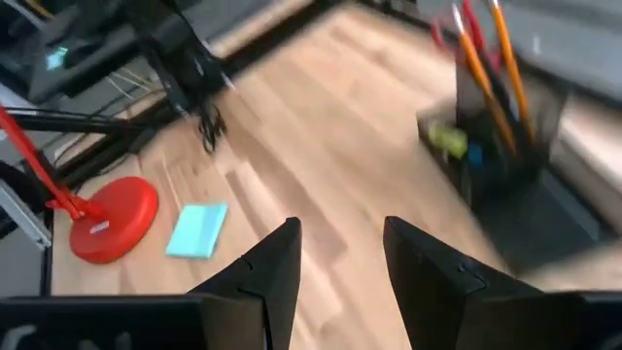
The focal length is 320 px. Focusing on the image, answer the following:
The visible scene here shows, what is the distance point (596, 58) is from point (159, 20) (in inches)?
25.14

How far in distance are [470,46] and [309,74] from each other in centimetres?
32.4

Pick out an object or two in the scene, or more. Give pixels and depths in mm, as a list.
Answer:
- organizer (505, 127): 330 mm

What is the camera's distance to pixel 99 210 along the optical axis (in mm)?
493

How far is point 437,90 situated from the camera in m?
0.454

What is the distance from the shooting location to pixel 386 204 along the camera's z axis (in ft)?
1.248

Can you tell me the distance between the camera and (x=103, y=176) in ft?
1.959

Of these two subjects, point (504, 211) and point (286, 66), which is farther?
point (286, 66)

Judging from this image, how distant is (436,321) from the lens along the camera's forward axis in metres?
0.071

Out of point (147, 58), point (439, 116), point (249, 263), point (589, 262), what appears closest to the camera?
point (249, 263)

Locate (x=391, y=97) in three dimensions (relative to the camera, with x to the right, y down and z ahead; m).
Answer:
(0.112, -0.116, 0.477)

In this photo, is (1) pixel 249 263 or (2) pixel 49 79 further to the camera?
(2) pixel 49 79

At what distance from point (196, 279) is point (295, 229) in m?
0.365

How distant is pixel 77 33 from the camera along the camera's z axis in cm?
86.4

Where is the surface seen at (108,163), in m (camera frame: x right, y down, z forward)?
(-0.407, -0.021, 0.610)

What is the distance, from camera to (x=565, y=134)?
355 millimetres

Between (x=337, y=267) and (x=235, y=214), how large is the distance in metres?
0.172

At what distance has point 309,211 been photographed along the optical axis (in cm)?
41.0
